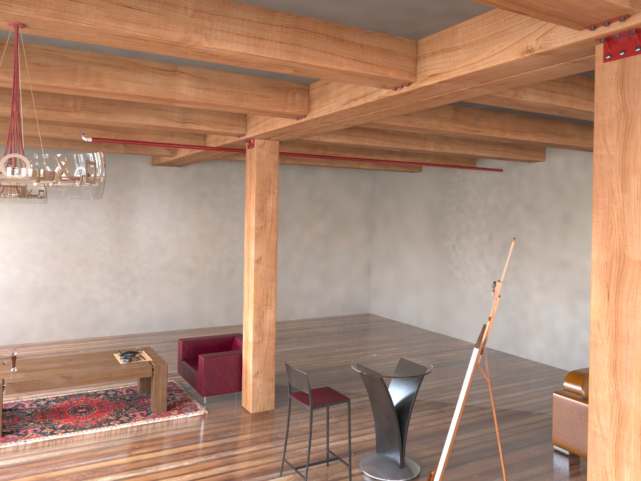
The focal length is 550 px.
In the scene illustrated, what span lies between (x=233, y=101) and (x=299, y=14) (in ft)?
4.95

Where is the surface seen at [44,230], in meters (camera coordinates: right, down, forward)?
(-4.66, 0.27, 9.37)

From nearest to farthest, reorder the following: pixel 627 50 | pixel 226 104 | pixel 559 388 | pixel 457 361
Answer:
pixel 627 50
pixel 226 104
pixel 559 388
pixel 457 361

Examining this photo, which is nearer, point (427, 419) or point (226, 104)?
point (226, 104)

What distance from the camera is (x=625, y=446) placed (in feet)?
8.09

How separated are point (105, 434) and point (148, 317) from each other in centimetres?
479

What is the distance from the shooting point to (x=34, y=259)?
30.5 ft

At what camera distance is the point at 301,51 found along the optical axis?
318 cm

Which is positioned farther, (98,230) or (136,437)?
(98,230)

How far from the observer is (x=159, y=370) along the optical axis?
615 centimetres

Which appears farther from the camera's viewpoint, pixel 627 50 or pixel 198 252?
pixel 198 252

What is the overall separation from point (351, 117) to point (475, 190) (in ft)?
18.8

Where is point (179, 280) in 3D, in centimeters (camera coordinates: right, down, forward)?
(-267, 124, 1050)

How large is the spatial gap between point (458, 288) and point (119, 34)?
8.56 metres

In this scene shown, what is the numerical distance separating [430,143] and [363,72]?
422 cm

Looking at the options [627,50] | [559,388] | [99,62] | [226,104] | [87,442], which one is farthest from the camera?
[559,388]

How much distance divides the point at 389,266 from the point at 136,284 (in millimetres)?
5230

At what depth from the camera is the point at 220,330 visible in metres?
10.5

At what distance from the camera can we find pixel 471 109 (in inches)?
229

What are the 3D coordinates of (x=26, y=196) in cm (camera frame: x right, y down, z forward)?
(-158, -10, 297)

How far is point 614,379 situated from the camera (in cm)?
251

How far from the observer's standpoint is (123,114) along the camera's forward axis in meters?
5.50

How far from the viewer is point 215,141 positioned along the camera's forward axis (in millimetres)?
7079
